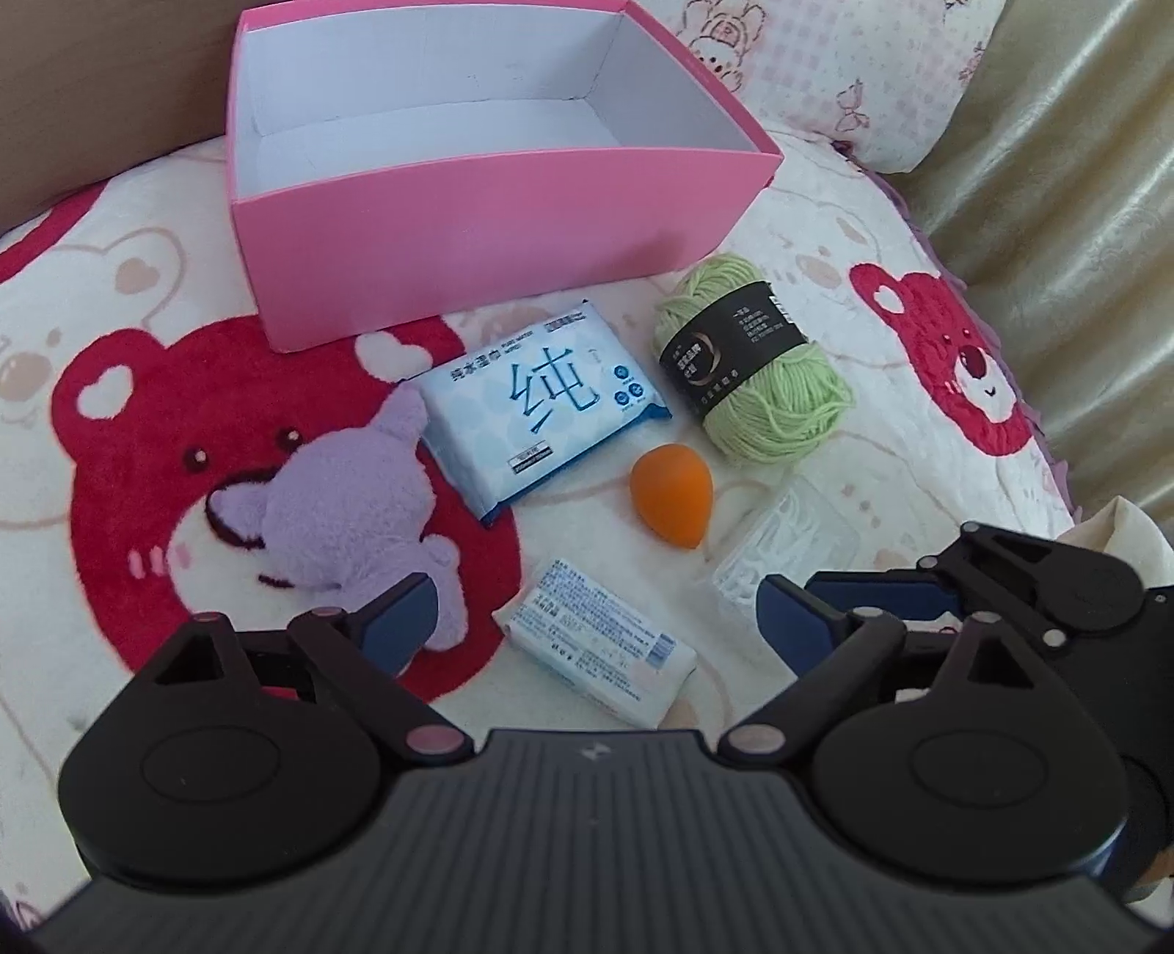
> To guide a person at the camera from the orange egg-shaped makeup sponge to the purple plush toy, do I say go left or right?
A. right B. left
B.
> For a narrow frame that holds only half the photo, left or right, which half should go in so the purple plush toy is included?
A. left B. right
A.
